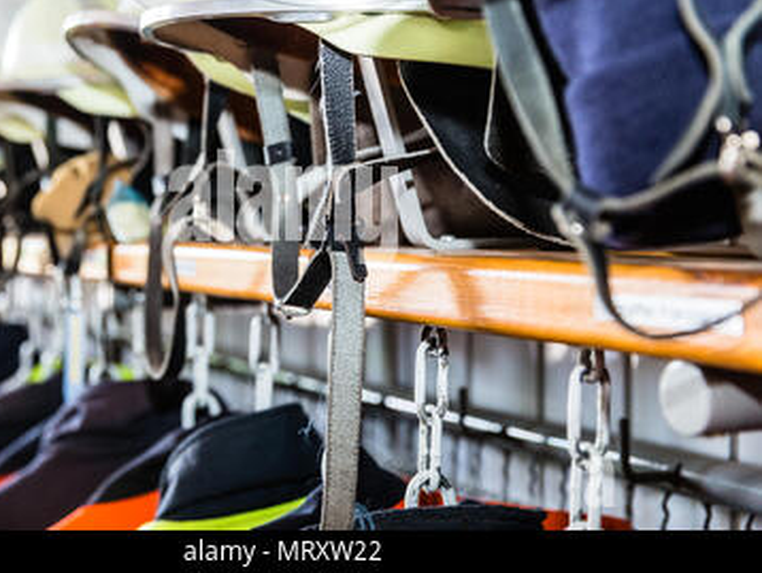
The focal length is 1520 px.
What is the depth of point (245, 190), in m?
1.288
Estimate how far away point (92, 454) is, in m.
1.439
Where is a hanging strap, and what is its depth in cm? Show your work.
Pixel: (158, 246)
Opposite edges: (152, 378), (209, 84)
Size in the image = √((209 − 152)² + (378 − 84)²) = 299 px
True size ≈ 26.0 cm
Depth = focal length × true size ÷ size in the image = 1520 × 26.0 ÷ 299 = 132.2 cm
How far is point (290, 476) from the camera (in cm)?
124.0
